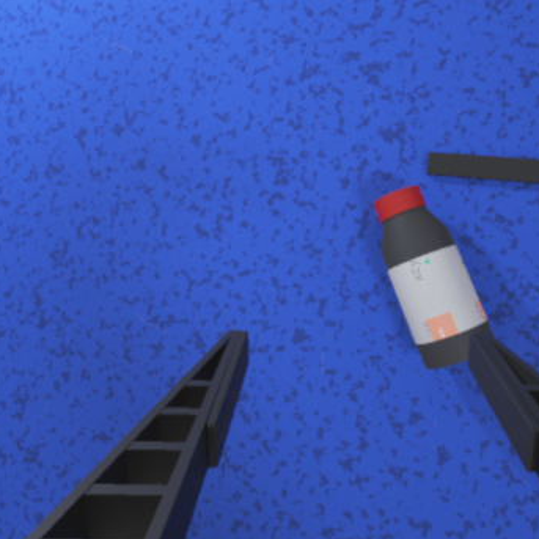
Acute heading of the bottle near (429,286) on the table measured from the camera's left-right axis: 70°
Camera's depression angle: 70°
